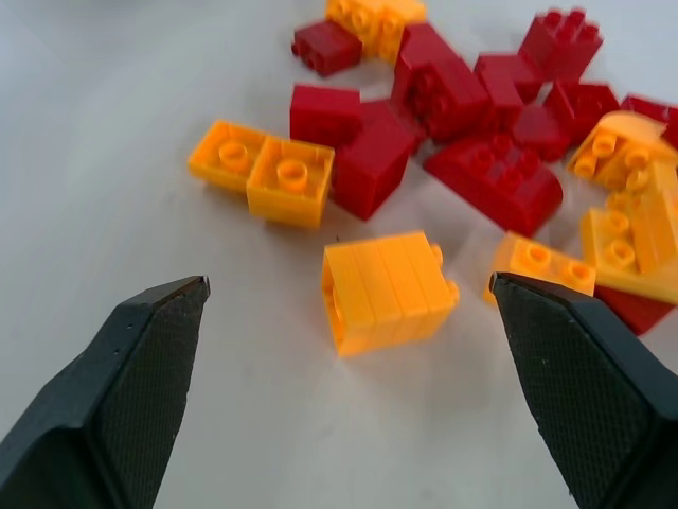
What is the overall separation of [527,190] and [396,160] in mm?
60

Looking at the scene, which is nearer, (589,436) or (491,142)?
(589,436)

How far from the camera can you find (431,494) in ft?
0.434

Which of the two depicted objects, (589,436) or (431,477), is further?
(431,477)

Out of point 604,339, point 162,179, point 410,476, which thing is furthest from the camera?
point 162,179

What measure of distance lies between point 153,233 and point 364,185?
88 mm

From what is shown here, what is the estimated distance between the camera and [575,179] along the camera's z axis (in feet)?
0.694

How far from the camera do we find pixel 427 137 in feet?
0.676

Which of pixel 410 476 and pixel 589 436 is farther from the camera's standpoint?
pixel 410 476

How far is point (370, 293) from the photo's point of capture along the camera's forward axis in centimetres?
13.7

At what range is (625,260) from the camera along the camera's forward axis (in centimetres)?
16.3

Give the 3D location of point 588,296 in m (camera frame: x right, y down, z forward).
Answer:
(0.048, 0.008, 0.079)

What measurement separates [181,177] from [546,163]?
181mm

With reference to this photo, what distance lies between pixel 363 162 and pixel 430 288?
5.9 cm

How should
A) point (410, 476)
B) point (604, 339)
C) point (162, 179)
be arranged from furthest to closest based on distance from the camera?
point (162, 179), point (410, 476), point (604, 339)

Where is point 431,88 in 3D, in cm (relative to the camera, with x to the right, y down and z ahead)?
(4.8, -8.0, 20.1)

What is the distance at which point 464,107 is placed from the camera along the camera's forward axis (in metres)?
0.191

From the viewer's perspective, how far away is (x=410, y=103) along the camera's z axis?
0.701 feet

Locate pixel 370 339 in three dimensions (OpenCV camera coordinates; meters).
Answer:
(0.013, 0.030, 0.145)

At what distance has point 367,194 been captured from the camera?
0.173 meters

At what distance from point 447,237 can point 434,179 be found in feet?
0.111

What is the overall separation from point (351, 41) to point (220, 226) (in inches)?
5.30

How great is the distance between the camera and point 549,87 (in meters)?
0.234
